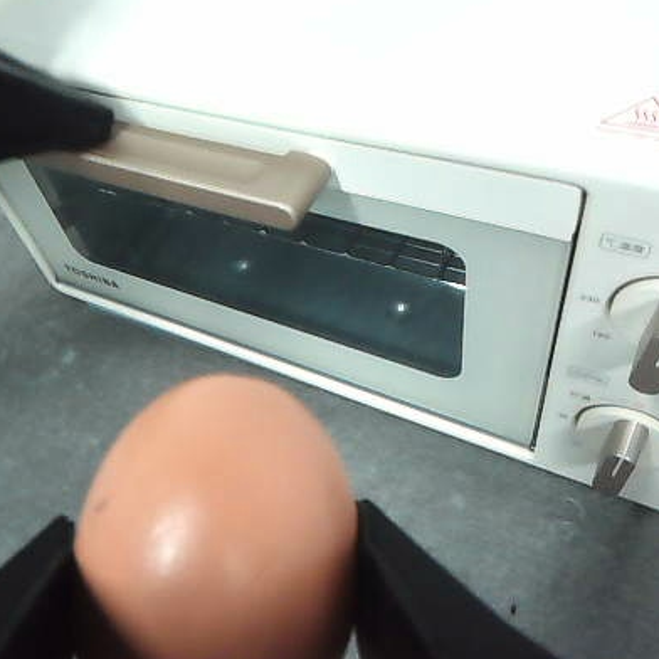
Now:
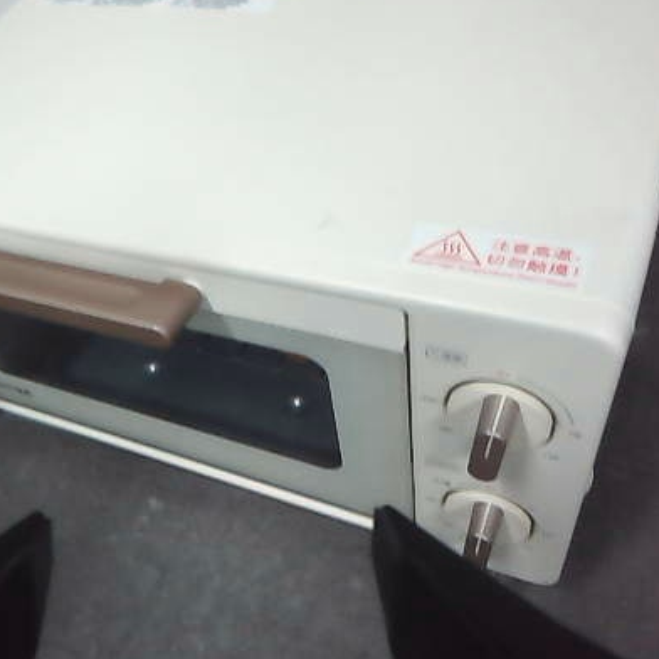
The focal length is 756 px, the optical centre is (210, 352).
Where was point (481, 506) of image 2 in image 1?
[625, 425]
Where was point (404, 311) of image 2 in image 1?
[583, 190]
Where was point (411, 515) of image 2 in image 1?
[531, 431]
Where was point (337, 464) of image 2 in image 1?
[453, 372]
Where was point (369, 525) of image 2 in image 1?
[477, 440]
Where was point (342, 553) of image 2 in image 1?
[442, 469]
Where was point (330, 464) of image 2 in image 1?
[445, 372]
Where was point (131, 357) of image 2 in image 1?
[222, 250]
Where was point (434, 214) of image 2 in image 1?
[623, 77]
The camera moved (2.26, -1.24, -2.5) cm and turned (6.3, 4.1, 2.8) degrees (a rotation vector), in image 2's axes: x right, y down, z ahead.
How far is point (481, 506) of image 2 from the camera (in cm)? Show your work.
Match in image 1: (625, 425)
Lens distortion: small
Without the rotation = (625, 425) rotated by (-6.3, -4.1, -2.8) degrees = (568, 487)
Parallax in x = 568 - 481 = 87 px
Pixels from centre = 568 - 210 = 358 px
Depth = (focal length * move right - pixels from centre * move ahead) / parallax = (756 * 2.26 - 358 * (-2.5)) / 87 = (1708.56 - (-895)) / 87 = 2603.56 / 87 = 29.9 cm
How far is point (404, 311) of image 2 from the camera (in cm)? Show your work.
Match in image 1: (583, 190)
Lens distortion: small
Without the rotation = (583, 190) rotated by (-6.3, -4.1, -2.8) degrees = (506, 263)
Parallax in x = 506 - 404 = 102 px
Pixels from centre = 506 - 210 = 296 px
Depth = (focal length * move right - pixels from centre * move ahead) / parallax = (756 * 2.26 - 296 * (-2.5)) / 102 = (1708.56 - (-740)) / 102 = 2448.56 / 102 = 24.0 cm
